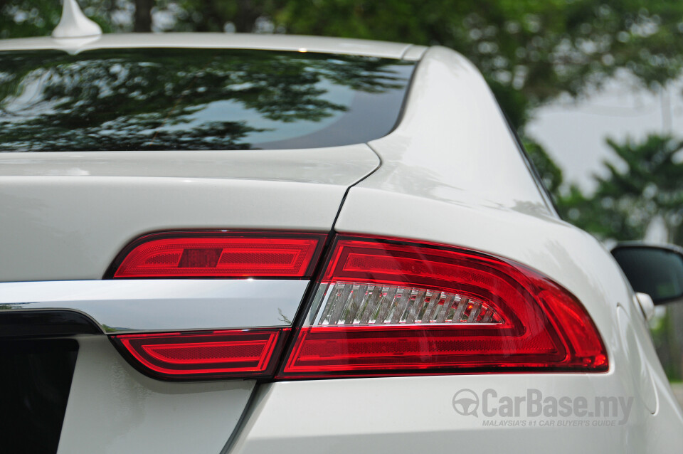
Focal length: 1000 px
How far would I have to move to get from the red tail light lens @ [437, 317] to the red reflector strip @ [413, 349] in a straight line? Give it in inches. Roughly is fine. Approximately 2 inches.
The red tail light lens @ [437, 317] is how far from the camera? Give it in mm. The camera is 1281 millimeters from the red tail light lens @ [437, 317].
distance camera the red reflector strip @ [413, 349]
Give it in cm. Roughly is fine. Roughly 126 centimeters.
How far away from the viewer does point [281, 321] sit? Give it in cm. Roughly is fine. Roughly 123 centimeters from the viewpoint.
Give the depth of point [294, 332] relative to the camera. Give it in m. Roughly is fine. 1.24 meters, roughly.
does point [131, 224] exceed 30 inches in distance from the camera Yes
